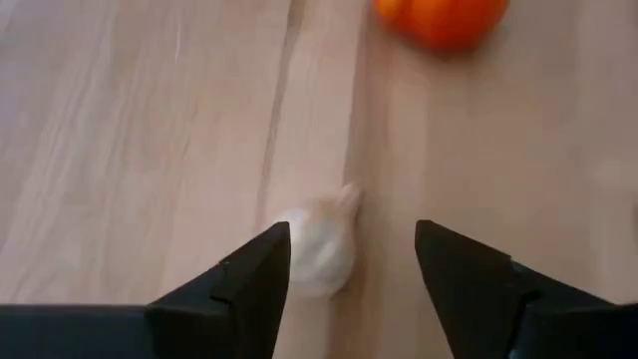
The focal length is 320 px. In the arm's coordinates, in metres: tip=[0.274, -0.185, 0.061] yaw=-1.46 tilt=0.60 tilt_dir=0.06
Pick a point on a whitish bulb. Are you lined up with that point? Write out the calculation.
Whitish bulb: at (322, 242)
Spot straight below the gripper: (343, 244)
Error right in the picture ≈ -0.009 m
Error up in the picture ≈ 0.000 m
Picture right, in the arm's axes = (cos(yaw), sin(yaw)) = (cos(-1.46), sin(-1.46)) = (0.111, -0.994)
Picture up, in the arm's axes = (-sin(yaw), cos(yaw)) = (0.994, 0.111)
Move = error right * picture right + error up * picture up = -0.009 * (0.111, -0.994) + 0.000 * (0.994, 0.111) = (-0.001, 0.009) m
New position = tip + move = (0.274, -0.185) + (-0.001, 0.009) = (0.273, -0.176) m
Length of the move = sqrt((-0.001)^2 + 0.009^2) = 0.009 m
Lined up (within 0.02 m)? 0.009 < 0.02, so yes
